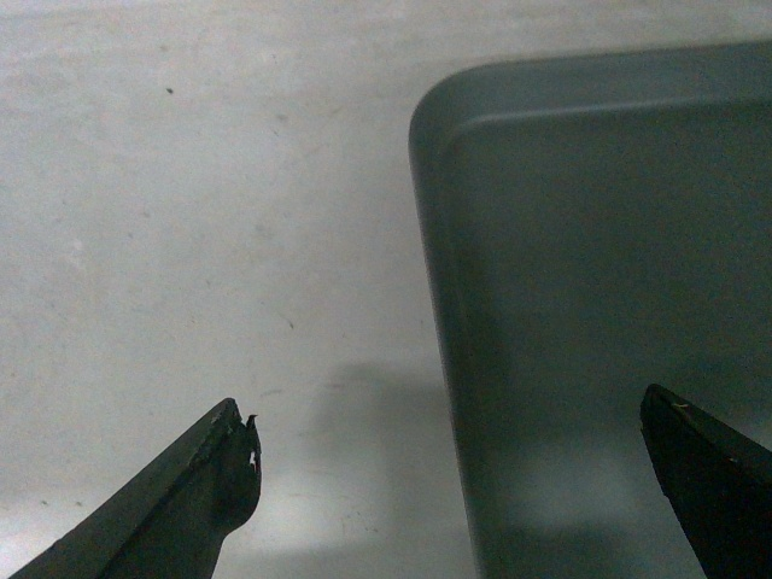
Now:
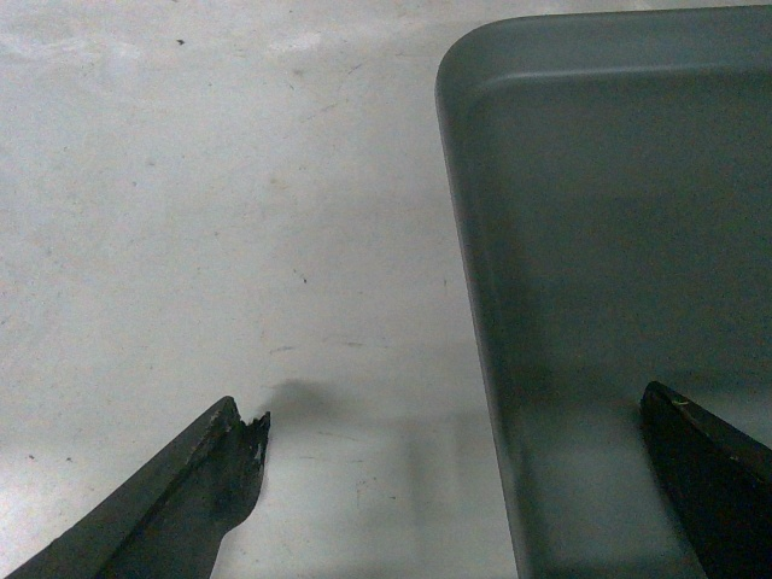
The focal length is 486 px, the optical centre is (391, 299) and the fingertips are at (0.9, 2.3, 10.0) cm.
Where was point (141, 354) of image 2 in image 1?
[142, 401]
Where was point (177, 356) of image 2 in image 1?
[175, 402]
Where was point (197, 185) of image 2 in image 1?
[189, 234]
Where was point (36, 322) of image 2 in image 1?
[44, 374]
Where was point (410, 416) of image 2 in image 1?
[390, 453]
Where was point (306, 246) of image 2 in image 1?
[293, 292]
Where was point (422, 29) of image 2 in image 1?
[399, 69]
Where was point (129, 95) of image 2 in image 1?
[124, 147]
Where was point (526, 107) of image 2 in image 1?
[496, 147]
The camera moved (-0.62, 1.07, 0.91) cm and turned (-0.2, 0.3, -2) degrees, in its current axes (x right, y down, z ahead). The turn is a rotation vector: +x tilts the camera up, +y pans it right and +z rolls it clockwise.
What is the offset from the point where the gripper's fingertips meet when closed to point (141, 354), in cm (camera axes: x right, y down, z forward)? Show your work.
Same point in image 1: (142, 401)
Lens distortion: small
With the camera's turn undone = (142, 401) rotated by (0.2, -0.3, 2) degrees = (136, 391)
Shift in y = 391 - 354 = 37 px
Pixels from centre = 391 - 299 = 92 px
Depth = (focal length * move down - pixels from centre * move ahead) / shift = (486 * 1.07 - 92 * 0.91) / 37 = (520.02 - 83.72) / 37 = 436.3 / 37 = 11.8 cm
Right of the camera = (x - centre x) * depth / focal length = (141 - 391) * 11.8 / 486 = -6.1 cm
Down from the camera = (y - centre y) * depth / focal length = (354 - 299) * 11.8 / 486 = 1.3 cm
Offset = (right, down, depth) - fingertips = (-6.1, 1.3, 11.8) - (0.9, 2.3, 10.0) = (-7.0, -1.0, 1.8) cm
Between the fingers? no
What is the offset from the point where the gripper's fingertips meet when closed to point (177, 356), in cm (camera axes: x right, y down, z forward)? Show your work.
Same point in image 1: (175, 402)
Lens distortion: small
With the camera's turn undone = (175, 402) rotated by (0.2, -0.3, 2) degrees = (169, 393)
Shift in y = 393 - 356 = 37 px
Pixels from centre = 393 - 299 = 94 px
Depth = (focal length * move down - pixels from centre * move ahead) / shift = (486 * 1.07 - 94 * 0.91) / 37 = (520.02 - 85.54) / 37 = 434.48 / 37 = 11.7 cm
Right of the camera = (x - centre x) * depth / focal length = (177 - 391) * 11.7 / 486 = -5.2 cm
Down from the camera = (y - centre y) * depth / focal length = (356 - 299) * 11.7 / 486 = 1.4 cm
Offset = (right, down, depth) - fingertips = (-5.2, 1.4, 11.7) - (0.9, 2.3, 10.0) = (-6.1, -0.9, 1.7) cm
Between the fingers? no
